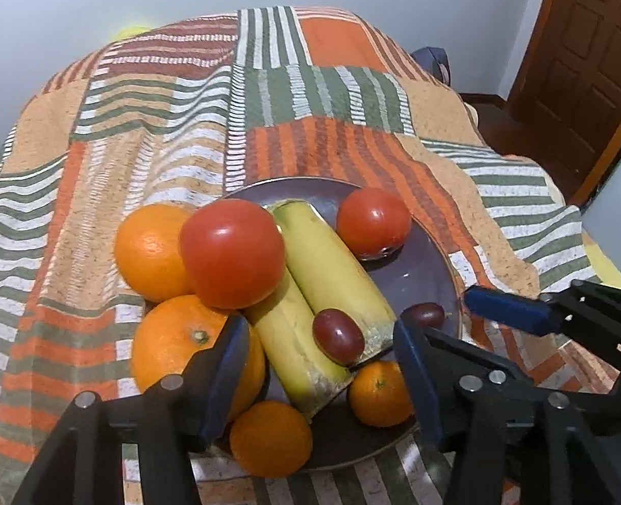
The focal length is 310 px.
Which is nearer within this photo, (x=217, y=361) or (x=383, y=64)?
(x=217, y=361)

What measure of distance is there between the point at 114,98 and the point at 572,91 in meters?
2.094

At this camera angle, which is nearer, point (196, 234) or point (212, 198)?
point (196, 234)

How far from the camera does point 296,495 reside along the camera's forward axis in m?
0.126

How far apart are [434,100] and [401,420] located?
40.2 centimetres

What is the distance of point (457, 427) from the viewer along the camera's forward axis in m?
0.061

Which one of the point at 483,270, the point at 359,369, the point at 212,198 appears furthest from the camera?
the point at 212,198

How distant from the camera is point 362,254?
188 millimetres

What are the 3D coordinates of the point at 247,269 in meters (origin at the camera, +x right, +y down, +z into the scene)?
(-0.026, 0.007, 0.127)

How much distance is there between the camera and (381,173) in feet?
0.885

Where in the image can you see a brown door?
[613, 30]

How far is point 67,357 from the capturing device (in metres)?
0.156

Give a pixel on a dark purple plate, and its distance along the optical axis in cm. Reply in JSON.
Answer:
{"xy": [424, 270], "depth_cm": 19.3}

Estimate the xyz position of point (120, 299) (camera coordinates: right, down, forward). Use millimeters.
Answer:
(-124, 32, 176)

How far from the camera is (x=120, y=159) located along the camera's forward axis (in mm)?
249

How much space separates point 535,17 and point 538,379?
2.157 meters

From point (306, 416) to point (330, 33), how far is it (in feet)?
1.696

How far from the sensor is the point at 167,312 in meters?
0.131

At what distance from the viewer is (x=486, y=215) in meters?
0.241
